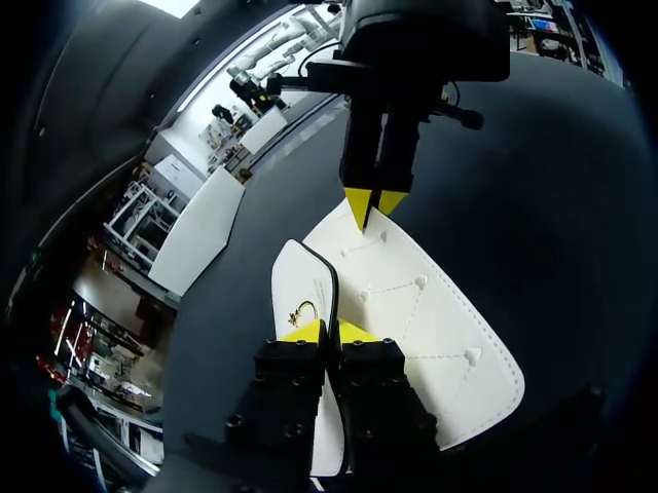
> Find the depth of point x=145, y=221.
278.8 centimeters
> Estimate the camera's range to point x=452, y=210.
18.3 centimeters
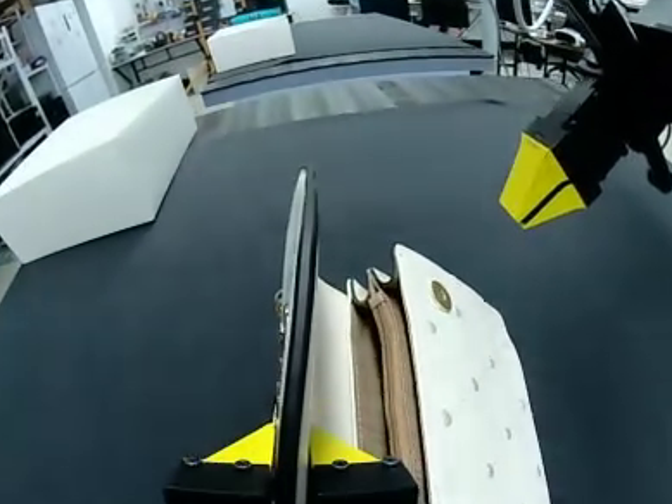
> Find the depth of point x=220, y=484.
7.0 centimeters
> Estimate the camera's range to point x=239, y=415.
26.9 centimeters
